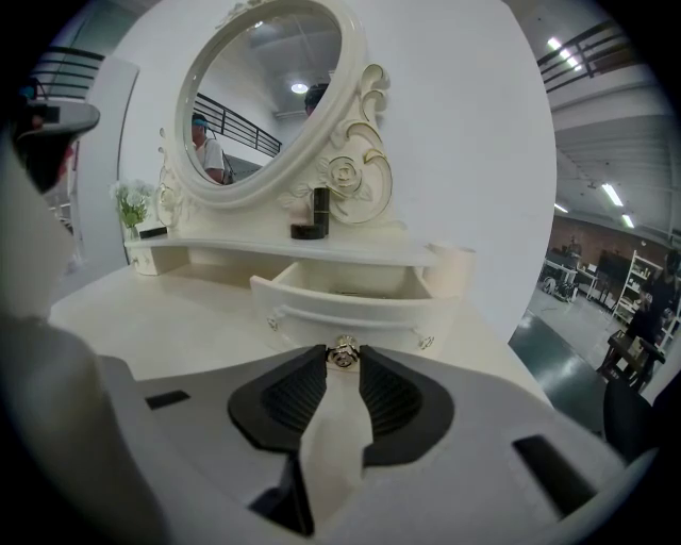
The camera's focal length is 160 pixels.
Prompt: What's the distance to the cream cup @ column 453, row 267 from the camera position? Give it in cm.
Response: About 20.5cm.

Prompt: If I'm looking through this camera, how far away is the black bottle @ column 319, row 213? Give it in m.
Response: About 0.240m.

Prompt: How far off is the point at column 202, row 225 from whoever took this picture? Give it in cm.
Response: About 31.8cm.

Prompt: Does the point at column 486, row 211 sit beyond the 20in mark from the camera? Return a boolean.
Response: False

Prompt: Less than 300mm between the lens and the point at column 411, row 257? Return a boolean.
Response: True

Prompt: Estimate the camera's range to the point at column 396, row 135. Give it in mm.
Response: About 228mm.

